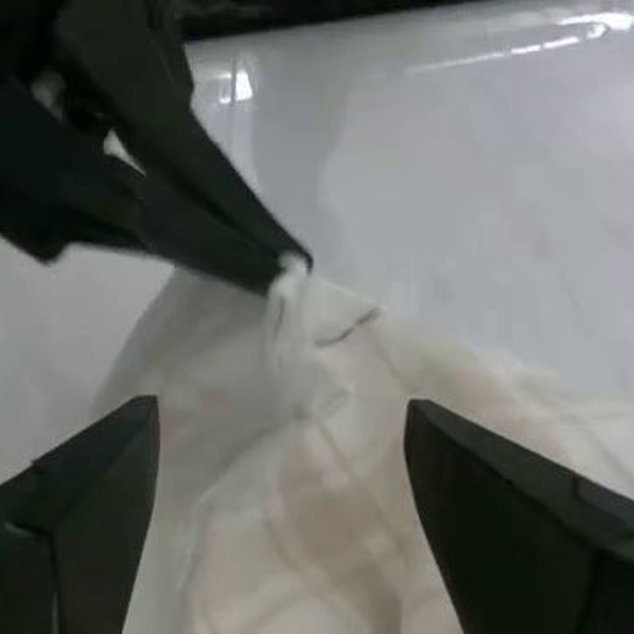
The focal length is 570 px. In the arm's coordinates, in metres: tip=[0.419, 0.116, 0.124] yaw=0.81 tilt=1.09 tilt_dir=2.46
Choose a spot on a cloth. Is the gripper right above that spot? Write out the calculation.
Cloth: at (287, 552)
Going straight down, the gripper lands at: (317, 594)
Error right in the picture ≈ -0.009 m
Error up in the picture ≈ 0.014 m
Picture right, in the arm's axes = (cos(yaw), sin(yaw)) = (cos(0.81), sin(0.81)) = (0.689, 0.724)
Picture up, in the arm's axes = (-sin(yaw), cos(yaw)) = (-0.724, 0.689)
Move = error right × picture right + error up × picture up = -0.009 × (0.689, 0.724) + 0.014 × (-0.724, 0.689) = (-0.016, 0.003) m
New position = tip + move = (0.419, 0.116) + (-0.016, 0.003) = (0.403, 0.119) m
Length of the move = √((-0.016)² + 0.003²) = 0.016 m
Lined up (within 0.02 m)? 0.016 < 0.02, so yes
